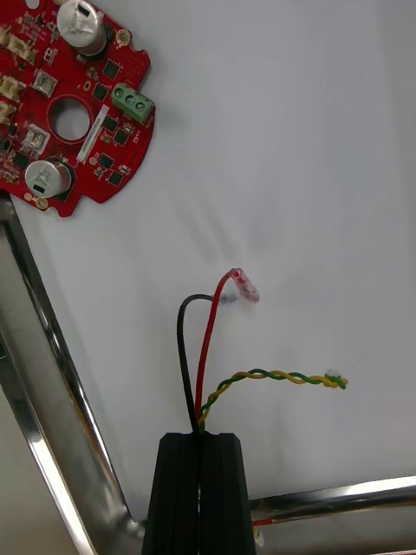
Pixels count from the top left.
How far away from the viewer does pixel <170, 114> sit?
15.8 cm.
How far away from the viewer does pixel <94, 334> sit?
18.9 cm.
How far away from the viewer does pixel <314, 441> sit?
19.5 cm.
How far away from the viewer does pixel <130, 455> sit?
20.7 cm.
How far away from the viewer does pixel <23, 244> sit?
17.7 cm.
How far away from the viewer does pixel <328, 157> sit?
15.7 cm.
